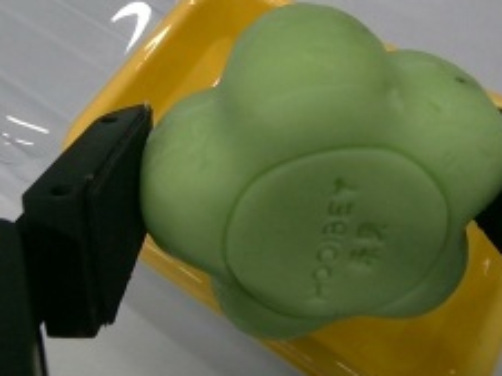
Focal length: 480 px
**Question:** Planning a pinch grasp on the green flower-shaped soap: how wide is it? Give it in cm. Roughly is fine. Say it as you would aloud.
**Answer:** Five centimetres.

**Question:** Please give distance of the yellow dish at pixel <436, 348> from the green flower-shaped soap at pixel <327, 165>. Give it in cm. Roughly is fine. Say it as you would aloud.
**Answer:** Nine centimetres.

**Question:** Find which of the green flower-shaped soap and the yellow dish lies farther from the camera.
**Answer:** The yellow dish.

